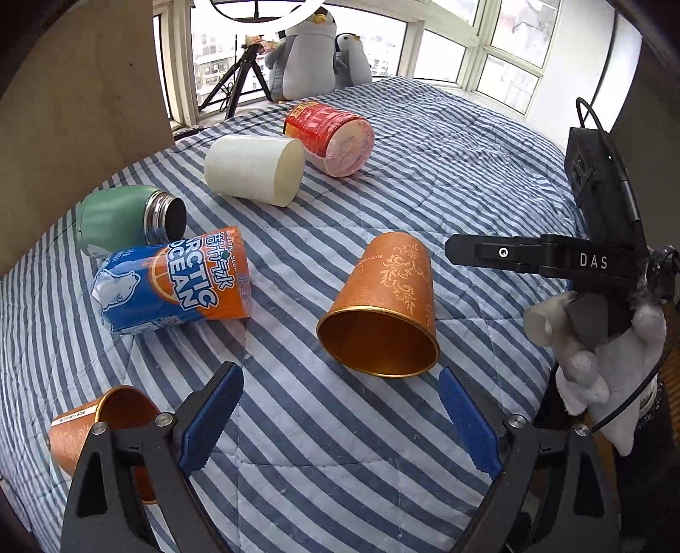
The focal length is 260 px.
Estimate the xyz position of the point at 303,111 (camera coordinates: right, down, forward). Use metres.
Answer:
(-0.047, -0.229, 0.276)

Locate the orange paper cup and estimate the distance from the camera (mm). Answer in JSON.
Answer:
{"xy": [385, 302], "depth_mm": 134}

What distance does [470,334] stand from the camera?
205 mm

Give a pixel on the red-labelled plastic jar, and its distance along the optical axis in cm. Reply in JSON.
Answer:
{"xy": [332, 138], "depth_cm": 25.5}

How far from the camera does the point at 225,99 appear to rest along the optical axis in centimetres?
42.2

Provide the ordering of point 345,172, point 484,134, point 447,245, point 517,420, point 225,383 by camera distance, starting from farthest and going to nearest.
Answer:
1. point 484,134
2. point 345,172
3. point 447,245
4. point 225,383
5. point 517,420

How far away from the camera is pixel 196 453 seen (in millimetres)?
62

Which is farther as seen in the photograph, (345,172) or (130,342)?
(345,172)

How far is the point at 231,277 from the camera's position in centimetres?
15.0

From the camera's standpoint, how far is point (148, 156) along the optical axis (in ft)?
1.08

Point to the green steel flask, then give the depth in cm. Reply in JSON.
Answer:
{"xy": [128, 219], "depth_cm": 17.3}

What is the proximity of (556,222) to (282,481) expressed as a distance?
53.4 centimetres

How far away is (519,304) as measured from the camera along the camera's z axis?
23.0 centimetres

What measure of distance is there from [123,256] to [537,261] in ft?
0.86

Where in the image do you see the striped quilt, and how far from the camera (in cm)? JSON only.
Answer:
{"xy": [446, 178], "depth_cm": 34.9}

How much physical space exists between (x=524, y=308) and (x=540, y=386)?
3.37 inches

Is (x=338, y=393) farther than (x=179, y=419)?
Yes

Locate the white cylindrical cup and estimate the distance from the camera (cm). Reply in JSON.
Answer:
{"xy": [255, 170], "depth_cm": 22.5}

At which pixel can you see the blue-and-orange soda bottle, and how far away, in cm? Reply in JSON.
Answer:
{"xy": [170, 280], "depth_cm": 14.3}

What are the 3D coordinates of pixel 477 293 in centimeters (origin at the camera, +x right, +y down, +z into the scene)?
(13.5, 0.3, 23.2)

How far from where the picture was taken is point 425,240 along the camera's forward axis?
0.861 feet

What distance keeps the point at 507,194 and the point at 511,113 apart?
1.35m

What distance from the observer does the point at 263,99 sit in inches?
20.60
